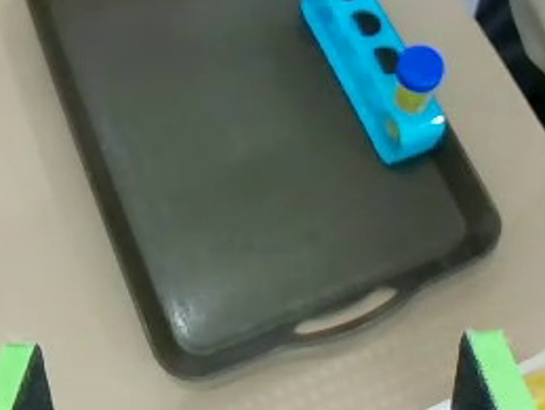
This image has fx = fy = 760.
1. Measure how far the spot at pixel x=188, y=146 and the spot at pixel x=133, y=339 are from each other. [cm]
16
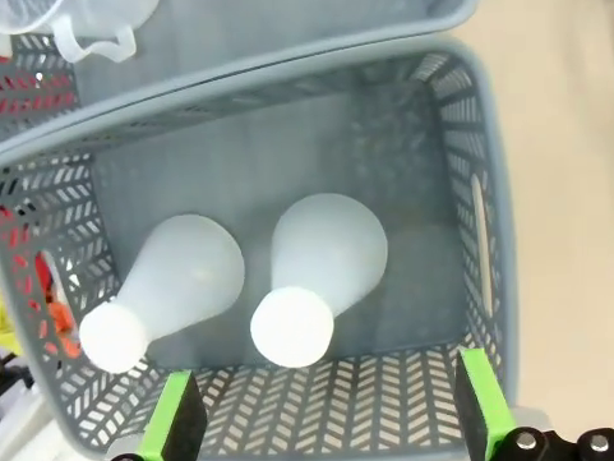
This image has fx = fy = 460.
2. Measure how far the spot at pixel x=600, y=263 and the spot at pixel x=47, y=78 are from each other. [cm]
46
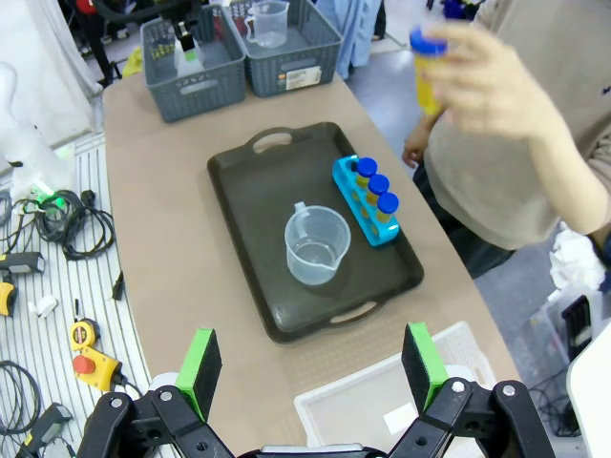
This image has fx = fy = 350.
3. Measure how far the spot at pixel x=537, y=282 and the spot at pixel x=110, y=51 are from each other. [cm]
338
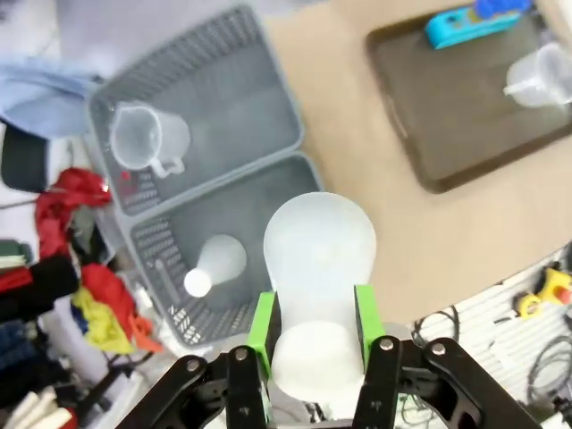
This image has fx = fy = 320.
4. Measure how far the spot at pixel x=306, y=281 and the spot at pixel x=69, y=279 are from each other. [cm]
159
